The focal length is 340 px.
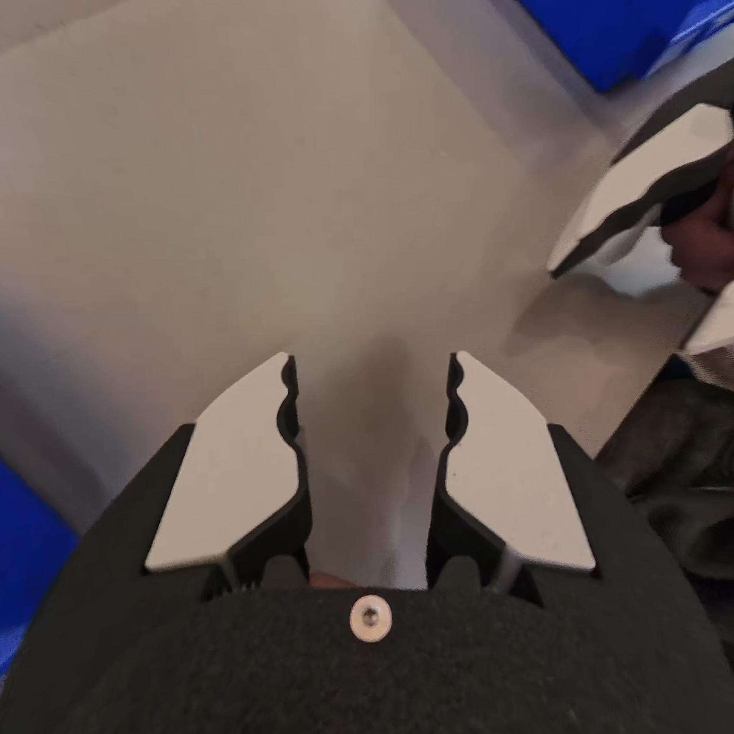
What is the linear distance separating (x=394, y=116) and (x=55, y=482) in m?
0.297

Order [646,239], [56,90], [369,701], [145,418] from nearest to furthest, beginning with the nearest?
[369,701] → [145,418] → [56,90] → [646,239]

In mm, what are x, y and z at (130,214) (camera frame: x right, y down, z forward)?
(-133, -86, 203)

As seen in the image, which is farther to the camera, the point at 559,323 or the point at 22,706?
the point at 559,323

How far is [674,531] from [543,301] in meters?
0.187

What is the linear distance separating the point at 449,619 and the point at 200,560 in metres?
0.043

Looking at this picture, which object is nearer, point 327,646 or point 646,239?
point 327,646

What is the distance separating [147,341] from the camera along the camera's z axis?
188 millimetres

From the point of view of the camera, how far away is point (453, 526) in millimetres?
68

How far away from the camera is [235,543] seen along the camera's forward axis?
62 millimetres

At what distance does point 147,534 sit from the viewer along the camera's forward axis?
0.064 meters

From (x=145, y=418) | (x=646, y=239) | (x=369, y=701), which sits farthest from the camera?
(x=646, y=239)

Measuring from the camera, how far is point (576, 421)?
213 mm

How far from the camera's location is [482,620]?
4.7 centimetres

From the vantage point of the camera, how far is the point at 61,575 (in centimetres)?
5.8

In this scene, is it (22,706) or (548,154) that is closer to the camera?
(22,706)

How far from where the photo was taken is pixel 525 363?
0.218 m

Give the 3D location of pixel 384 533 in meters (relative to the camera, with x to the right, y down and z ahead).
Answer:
(0.010, 0.091, 0.181)

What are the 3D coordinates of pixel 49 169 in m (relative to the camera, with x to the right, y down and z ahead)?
(-0.177, -0.110, 0.203)

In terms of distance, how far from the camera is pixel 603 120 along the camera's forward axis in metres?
0.280

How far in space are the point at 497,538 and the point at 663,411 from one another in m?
0.332

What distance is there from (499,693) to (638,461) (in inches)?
12.44

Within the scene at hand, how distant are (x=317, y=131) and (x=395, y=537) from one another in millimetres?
259
